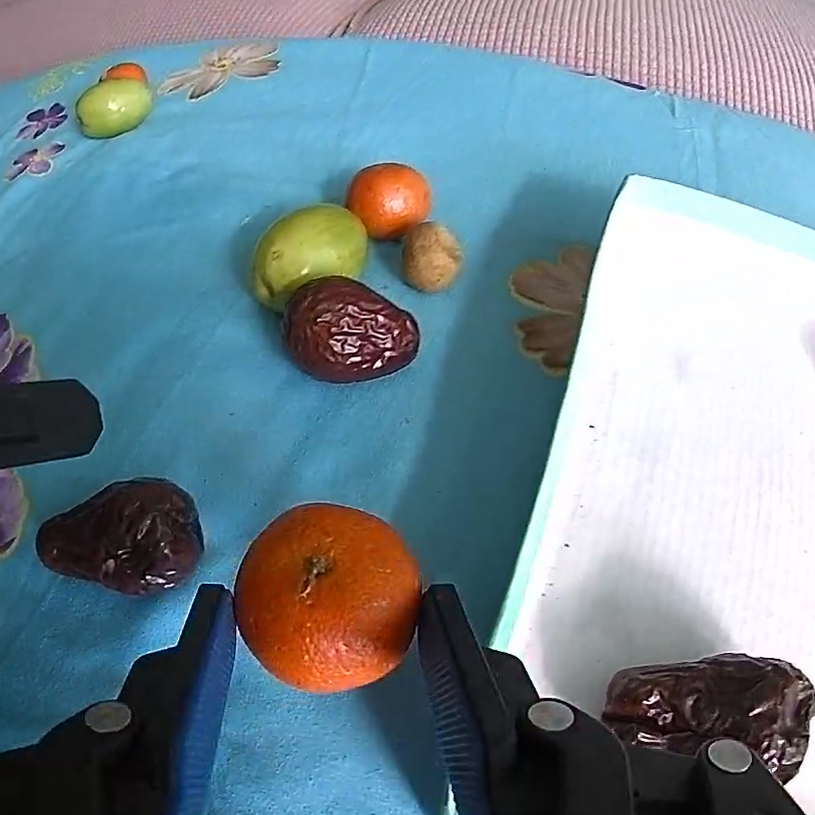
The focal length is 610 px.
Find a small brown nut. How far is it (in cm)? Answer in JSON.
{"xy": [430, 254], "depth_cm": 21.4}
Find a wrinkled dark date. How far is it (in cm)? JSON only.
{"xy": [124, 536], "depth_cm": 16.3}
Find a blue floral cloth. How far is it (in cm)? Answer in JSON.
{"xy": [145, 315], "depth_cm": 24.2}
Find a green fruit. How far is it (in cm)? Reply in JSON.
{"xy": [114, 108], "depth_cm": 32.7}
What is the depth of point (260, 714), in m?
0.15
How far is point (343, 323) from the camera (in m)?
0.19
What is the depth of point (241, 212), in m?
0.27
